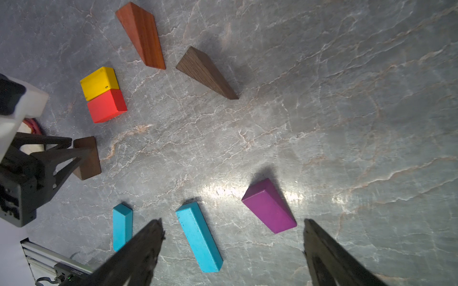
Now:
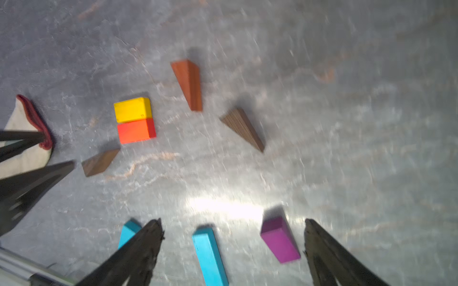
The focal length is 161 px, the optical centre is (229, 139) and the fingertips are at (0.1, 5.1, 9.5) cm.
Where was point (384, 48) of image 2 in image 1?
out of view
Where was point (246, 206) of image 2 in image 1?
[229, 172]
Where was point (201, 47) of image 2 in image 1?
out of view
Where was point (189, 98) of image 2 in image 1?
[141, 50]
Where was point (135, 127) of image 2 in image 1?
[102, 101]
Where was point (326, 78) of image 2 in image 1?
out of view
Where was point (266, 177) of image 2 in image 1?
[245, 134]
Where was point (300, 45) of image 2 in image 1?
out of view
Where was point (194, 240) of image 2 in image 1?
[179, 216]
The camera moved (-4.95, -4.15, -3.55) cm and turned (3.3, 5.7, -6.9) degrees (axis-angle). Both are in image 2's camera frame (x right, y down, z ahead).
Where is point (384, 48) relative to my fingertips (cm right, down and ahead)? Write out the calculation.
In image 1: out of view, so can't triangulate
Estimated depth ≈ 16.8 cm
Right of the camera ≈ 16.3 cm
Down from the camera ≈ -9.0 cm
From the fingertips = (right, down, depth) - fingertips = (16.3, -9.0, 16.8) - (0.1, 5.1, 9.5) = (16.2, -14.1, 7.3) cm
Between the fingers? no
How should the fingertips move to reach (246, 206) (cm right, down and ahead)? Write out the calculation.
In image 1: (229, 172)
Lens distortion: small
Corrected for the turn = (229, 172) rotated by (-3.3, -5.7, 6.9) degrees = (208, 181)
Parallax in x = 208 - 246 = -38 px
Pixels from centre = 208 - 229 = -21 px
Depth = (focal length · move right - pixels from centre · move ahead) / parallax = (161 · (-4.95) - (-21) · (-3.55)) / (-38) = (-796.95 - 74.55) / (-38) = -871.5 / (-38) = 22.9 cm
Right of the camera ≈ 2.5 cm
Down from the camera ≈ 8.9 cm
From the fingertips = (right, down, depth) - fingertips = (2.5, 8.9, 22.9) - (0.1, 5.1, 9.5) = (2.4, 3.8, 13.4) cm
Between the fingers? no
